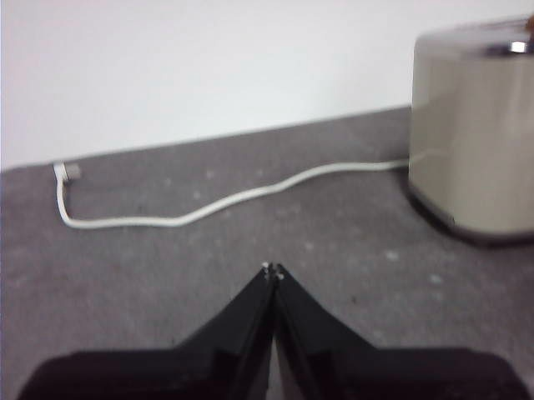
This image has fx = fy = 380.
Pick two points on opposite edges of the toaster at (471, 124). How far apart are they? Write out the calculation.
Real span ≈ 19.0 cm
Opposite edges: (471, 25), (471, 238)
Apparent span = 238 - 25 = 213 px
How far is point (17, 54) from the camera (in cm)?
62.0
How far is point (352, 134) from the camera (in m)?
0.663
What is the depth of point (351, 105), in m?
0.775
